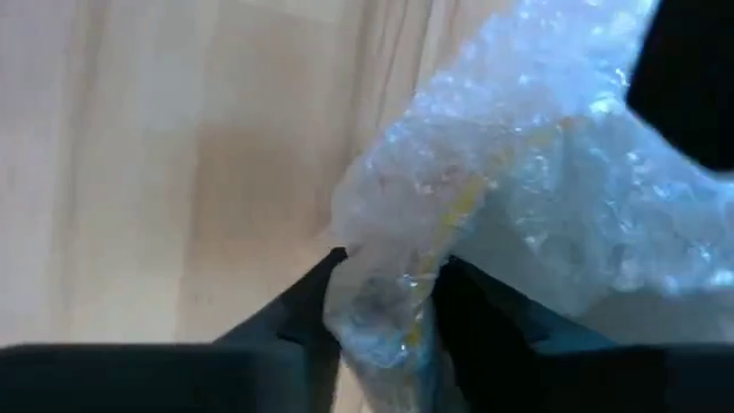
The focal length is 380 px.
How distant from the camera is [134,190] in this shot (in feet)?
0.33

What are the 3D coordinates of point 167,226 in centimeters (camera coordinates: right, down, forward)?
(-5.7, 0.6, 10.6)

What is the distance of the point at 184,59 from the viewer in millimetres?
99

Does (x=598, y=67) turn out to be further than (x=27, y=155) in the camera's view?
Yes

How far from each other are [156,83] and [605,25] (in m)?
0.15

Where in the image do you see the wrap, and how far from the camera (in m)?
(541, 218), 0.131 m

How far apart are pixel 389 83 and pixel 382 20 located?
1.8cm

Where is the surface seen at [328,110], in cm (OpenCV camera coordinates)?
(-1.1, -2.9, 11.1)

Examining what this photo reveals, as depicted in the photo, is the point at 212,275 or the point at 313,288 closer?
the point at 313,288

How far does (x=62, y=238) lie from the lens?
99mm

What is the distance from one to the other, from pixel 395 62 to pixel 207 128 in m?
0.06

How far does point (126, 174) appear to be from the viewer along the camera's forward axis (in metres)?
0.10

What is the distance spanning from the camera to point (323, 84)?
109 millimetres

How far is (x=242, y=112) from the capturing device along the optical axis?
10.5cm

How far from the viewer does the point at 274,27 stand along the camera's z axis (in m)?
0.10

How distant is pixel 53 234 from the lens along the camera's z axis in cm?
9.9

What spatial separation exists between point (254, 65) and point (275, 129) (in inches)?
0.72
